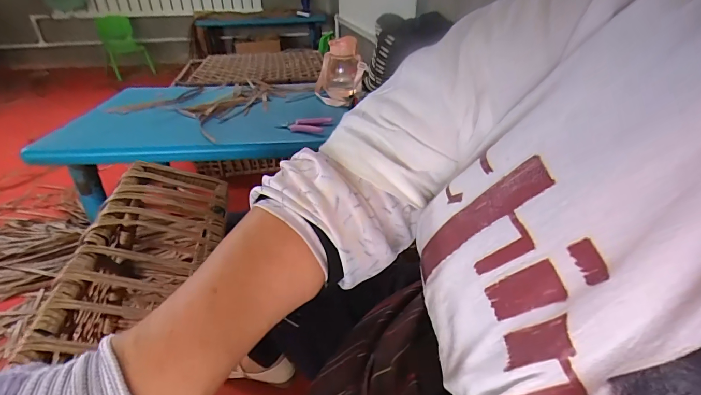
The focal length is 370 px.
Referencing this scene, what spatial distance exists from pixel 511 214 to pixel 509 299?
0.134 ft

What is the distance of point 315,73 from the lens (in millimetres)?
1374

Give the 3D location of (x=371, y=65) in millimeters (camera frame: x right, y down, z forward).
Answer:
(61, -372, 1037)

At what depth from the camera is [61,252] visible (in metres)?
1.239

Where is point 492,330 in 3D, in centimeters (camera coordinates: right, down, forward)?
(7.0, 6.6, 18.1)

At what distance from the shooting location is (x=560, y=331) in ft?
0.502

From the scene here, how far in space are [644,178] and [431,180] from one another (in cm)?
12.6

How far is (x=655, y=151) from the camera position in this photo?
0.141m

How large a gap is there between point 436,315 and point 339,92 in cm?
95.9

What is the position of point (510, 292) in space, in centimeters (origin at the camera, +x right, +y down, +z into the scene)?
(7.7, 4.5, 17.6)

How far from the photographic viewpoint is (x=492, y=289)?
184 mm

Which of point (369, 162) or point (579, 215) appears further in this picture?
point (369, 162)

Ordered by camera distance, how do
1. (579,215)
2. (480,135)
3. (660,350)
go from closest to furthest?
(660,350) → (579,215) → (480,135)

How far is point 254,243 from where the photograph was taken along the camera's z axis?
0.226 meters

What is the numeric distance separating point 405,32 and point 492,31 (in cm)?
80.3

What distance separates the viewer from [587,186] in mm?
157

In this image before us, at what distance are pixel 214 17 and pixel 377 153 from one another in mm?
2393

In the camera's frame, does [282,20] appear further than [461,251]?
Yes

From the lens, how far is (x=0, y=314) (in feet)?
3.432

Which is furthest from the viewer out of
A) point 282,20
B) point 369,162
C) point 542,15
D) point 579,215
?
point 282,20

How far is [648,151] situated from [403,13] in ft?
5.576

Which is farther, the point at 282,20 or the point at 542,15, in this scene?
the point at 282,20

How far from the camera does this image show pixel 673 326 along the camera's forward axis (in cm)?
13.3
